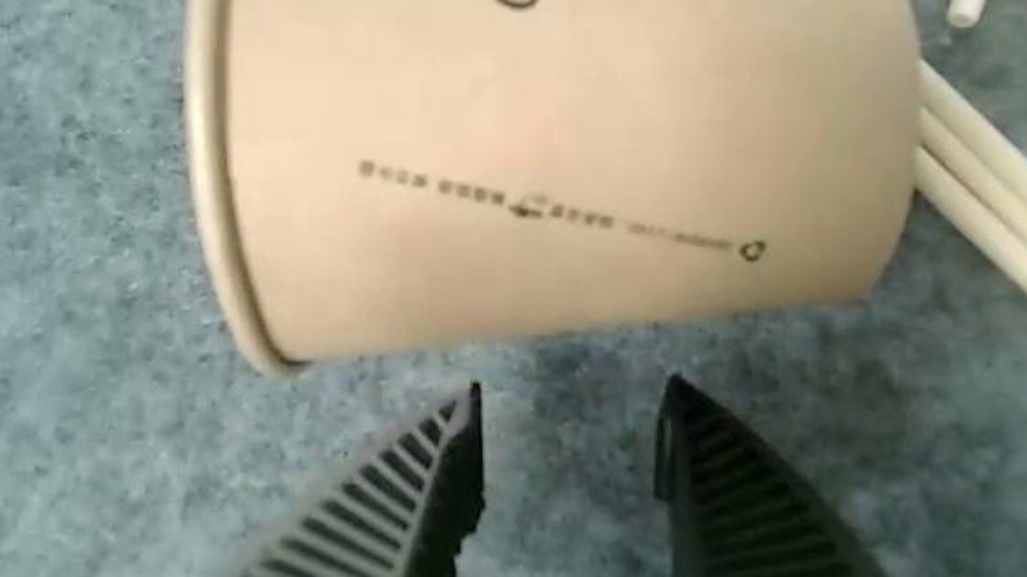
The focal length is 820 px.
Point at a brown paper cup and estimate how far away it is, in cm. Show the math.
Position in the image: (519, 125)
Edges: (185, 114), (918, 114)
Span in pixels = 918 - 185 = 733 px
Physical span: about 8.3 cm
Depth = focal length * physical span / span in pixels = 820 * 8.3 / 733 = 9.3 cm
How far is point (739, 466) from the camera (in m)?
0.10
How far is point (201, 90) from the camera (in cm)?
8.8
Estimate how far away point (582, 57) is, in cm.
9.2
